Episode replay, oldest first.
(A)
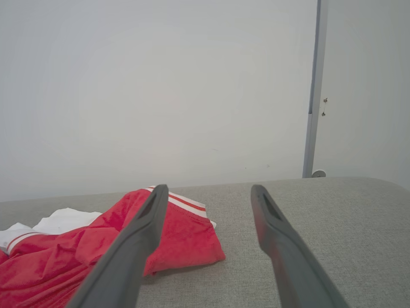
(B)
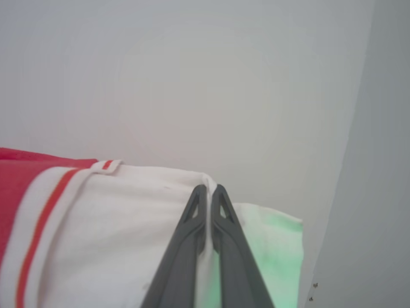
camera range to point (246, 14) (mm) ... 299
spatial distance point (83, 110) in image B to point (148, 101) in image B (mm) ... 96
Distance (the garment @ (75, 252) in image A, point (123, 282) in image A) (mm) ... 216
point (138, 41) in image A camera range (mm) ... 504
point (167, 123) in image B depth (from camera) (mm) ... 317
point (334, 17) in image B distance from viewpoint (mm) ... 303
